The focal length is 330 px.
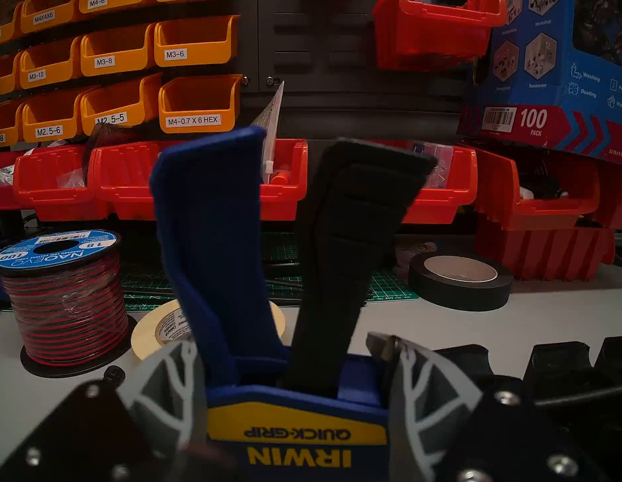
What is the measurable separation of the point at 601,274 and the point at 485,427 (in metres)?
0.496

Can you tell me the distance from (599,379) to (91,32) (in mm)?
625

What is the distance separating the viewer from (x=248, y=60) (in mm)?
420

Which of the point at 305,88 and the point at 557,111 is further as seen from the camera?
the point at 305,88

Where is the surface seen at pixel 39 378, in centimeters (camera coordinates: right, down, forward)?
(-19.8, 10.0, 19.9)

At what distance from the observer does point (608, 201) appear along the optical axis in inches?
12.13

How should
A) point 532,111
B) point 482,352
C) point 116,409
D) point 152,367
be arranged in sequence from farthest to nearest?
point 532,111 → point 482,352 → point 152,367 → point 116,409

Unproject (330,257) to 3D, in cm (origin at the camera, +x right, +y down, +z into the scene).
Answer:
(0.6, 0.4, 8.7)

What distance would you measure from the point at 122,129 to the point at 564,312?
1.695 feet

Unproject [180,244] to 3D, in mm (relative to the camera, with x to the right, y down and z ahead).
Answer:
(-36, 1, 89)

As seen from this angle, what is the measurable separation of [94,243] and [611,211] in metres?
0.500

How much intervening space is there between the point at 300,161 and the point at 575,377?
0.249 meters

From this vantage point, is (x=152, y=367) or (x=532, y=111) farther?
(x=532, y=111)

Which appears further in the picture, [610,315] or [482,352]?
[610,315]

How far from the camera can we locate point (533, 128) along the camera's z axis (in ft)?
0.898

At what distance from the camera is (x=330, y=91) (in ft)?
1.434

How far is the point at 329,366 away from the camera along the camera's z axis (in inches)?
3.96

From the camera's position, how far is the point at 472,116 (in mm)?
384

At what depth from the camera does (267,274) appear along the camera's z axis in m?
0.384

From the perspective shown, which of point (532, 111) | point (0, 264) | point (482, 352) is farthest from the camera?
point (532, 111)

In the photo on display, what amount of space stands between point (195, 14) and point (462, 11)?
33.2 cm

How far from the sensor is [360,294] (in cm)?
9.3

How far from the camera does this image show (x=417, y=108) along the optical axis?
17.57 inches
